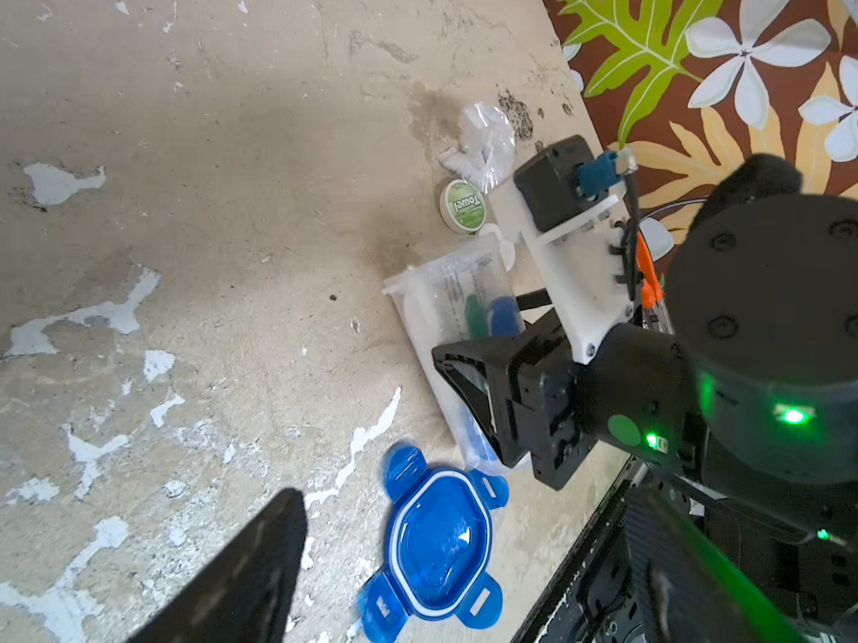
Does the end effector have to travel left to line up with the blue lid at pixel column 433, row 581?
yes
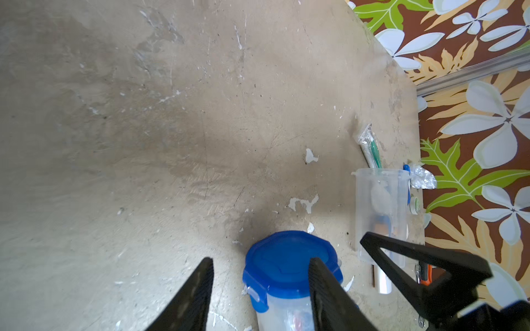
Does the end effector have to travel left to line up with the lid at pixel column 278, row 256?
no
